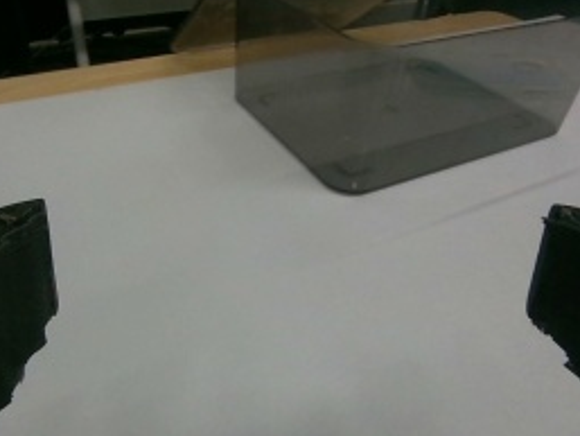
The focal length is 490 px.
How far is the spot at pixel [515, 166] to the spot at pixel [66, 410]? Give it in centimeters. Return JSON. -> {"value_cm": 32.7}
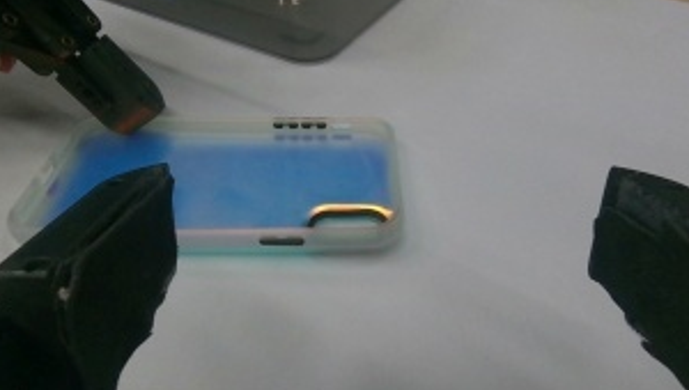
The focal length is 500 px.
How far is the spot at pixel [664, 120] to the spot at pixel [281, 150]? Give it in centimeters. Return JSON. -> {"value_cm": 18.8}
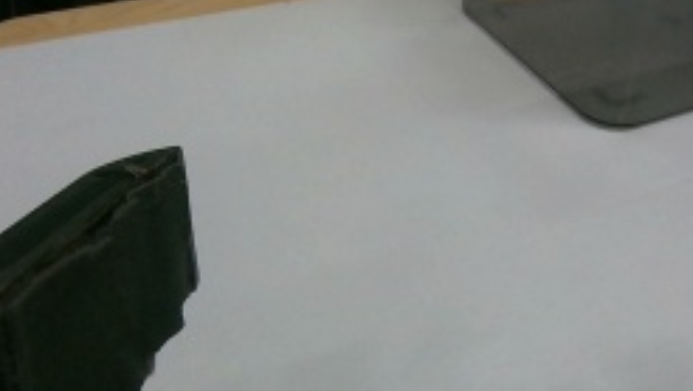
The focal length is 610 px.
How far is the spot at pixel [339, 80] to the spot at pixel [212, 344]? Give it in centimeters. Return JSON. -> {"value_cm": 16.6}
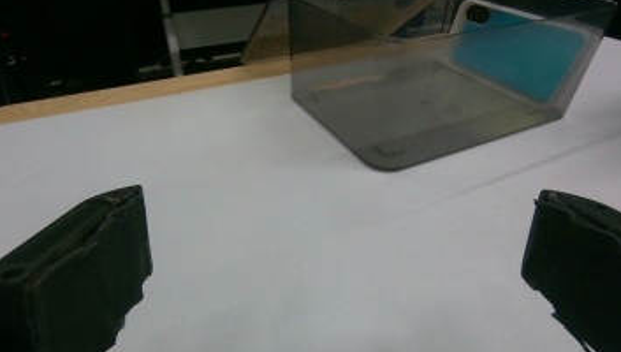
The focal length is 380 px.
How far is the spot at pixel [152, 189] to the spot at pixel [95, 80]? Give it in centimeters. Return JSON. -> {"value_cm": 160.0}
